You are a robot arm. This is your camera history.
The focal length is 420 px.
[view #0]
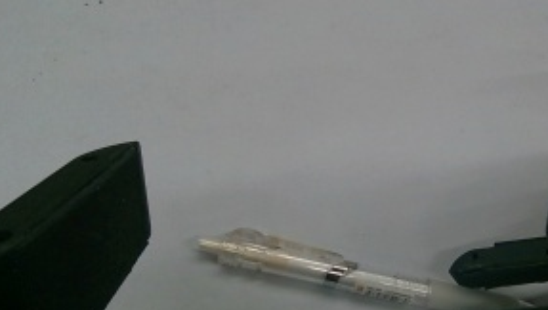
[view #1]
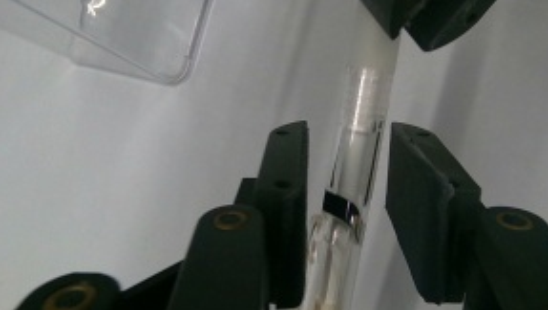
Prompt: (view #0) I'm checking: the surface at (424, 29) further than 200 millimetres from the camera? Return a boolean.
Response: True

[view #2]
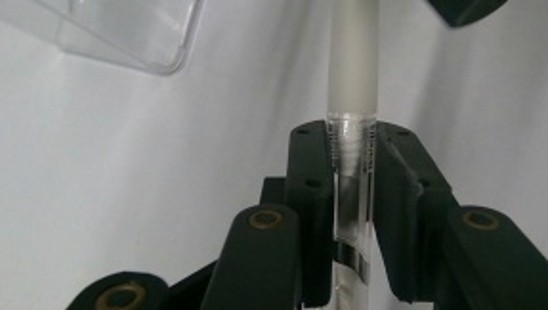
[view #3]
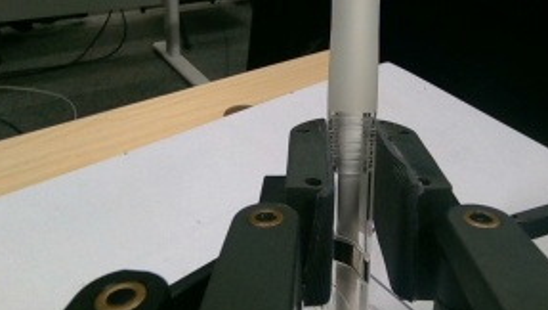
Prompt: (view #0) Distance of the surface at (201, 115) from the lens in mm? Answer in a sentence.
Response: It's about 216 millimetres away.

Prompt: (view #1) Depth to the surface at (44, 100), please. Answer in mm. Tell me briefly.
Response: Roughly 194 millimetres.

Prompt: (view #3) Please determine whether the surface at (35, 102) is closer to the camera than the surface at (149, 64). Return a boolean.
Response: True

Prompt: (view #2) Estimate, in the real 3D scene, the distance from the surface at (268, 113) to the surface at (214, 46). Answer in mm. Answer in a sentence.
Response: I get 36 millimetres.

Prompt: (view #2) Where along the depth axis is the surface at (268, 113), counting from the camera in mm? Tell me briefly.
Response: Roughly 164 millimetres.

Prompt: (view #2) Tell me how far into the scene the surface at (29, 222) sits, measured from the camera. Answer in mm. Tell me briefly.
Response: Looks like 182 millimetres.

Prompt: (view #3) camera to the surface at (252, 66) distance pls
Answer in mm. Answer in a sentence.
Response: I'd say 1528 millimetres.

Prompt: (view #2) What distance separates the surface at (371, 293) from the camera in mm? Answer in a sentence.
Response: That's 150 millimetres.

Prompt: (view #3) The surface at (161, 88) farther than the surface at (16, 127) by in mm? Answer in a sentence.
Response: It's 255 millimetres farther away.

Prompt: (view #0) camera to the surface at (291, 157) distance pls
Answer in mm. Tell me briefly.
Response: Approximately 206 millimetres.

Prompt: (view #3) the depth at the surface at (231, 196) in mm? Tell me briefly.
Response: 355 millimetres from the camera.

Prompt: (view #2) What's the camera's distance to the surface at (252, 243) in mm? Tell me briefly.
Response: Roughly 66 millimetres from the viewpoint.

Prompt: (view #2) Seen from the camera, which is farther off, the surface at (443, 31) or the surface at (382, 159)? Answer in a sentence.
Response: The surface at (443, 31) sits farther back.

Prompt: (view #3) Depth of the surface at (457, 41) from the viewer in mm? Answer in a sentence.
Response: The camera is 835 millimetres from the surface at (457, 41).

